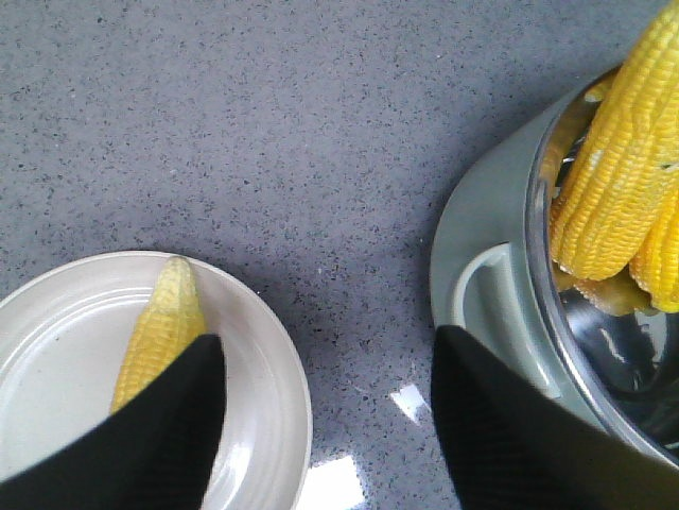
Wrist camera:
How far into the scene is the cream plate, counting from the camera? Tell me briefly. Depth: 12.3 in.
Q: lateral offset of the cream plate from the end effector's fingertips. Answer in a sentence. My estimate is 5.9 in left.
